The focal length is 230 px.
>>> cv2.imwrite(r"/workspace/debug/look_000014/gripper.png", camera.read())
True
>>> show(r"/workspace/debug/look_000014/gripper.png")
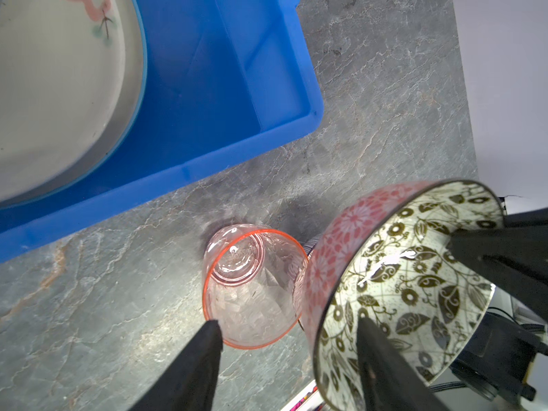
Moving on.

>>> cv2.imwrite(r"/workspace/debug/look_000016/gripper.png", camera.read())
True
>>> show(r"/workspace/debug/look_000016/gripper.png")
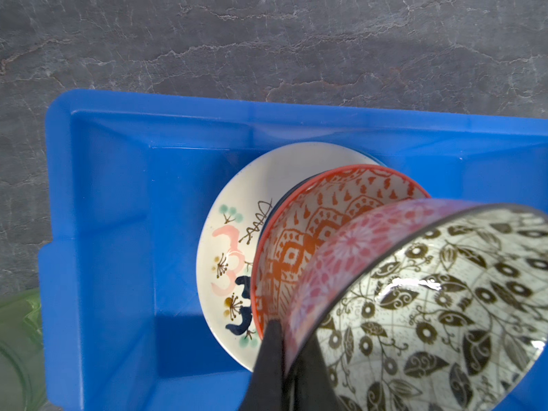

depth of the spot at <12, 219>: 8.7 inches
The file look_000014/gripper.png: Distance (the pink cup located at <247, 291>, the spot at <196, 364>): 7.9 inches
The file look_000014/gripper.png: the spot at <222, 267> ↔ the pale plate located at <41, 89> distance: 7.4 inches
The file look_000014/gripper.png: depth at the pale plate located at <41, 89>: 6.1 inches
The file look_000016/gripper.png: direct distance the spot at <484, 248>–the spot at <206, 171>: 8.3 inches
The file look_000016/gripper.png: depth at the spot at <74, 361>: 5.5 inches
